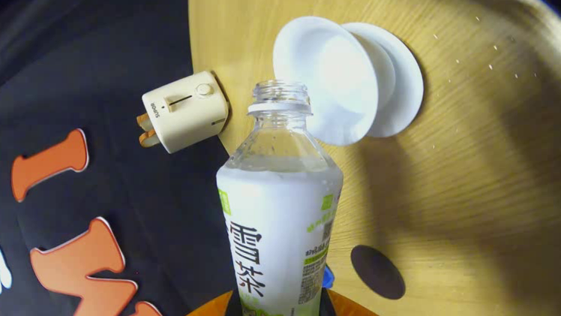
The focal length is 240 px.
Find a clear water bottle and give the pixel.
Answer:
(278,221)

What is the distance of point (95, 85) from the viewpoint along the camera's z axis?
0.598 m

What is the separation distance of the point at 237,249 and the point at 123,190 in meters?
0.532

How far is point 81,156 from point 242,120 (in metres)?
0.483

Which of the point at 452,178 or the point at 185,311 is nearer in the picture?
the point at 452,178

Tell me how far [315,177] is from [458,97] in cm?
12.1

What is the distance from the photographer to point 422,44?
120 millimetres

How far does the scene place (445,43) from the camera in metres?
0.105

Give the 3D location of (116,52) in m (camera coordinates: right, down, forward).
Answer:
(-0.561, -0.453, 0.623)

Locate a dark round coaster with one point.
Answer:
[378,272]

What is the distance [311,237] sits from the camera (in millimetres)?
94

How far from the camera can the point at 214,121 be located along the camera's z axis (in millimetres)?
473

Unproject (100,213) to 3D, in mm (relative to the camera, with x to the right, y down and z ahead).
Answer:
(-437, 131, 448)

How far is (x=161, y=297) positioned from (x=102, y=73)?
795mm

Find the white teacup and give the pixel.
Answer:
(330, 89)

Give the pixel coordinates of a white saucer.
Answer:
(400,75)

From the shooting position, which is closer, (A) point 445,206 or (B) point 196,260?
(A) point 445,206

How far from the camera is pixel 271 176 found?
89 mm

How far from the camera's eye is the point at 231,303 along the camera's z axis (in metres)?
0.111

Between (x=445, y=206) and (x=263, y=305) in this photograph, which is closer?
(x=263, y=305)

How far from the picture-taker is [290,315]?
0.098 meters
